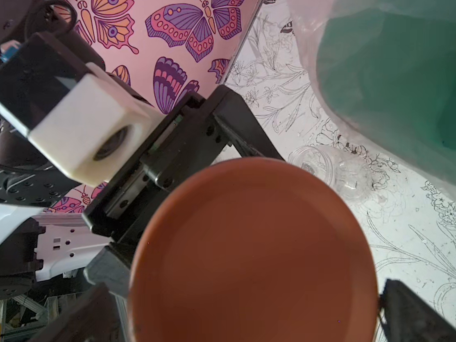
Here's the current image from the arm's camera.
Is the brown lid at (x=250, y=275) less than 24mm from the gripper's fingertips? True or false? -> True
